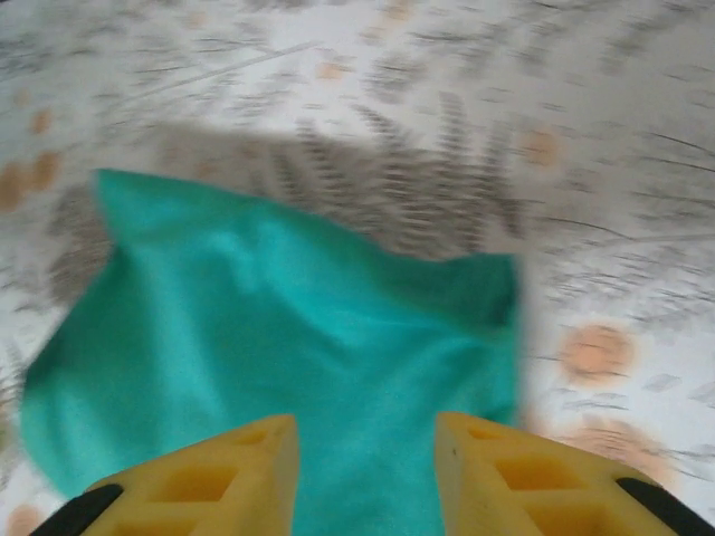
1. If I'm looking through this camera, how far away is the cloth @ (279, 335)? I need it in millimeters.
Roughly 168 mm.
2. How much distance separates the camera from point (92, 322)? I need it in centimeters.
Close to 19.6 cm.
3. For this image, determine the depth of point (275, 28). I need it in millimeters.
I'd estimate 231 mm.
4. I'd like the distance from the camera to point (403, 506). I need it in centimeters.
Estimated at 15.6 cm.
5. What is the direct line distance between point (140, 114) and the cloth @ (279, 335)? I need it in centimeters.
Best guess: 18.8 cm.
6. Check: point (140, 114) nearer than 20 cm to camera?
No.
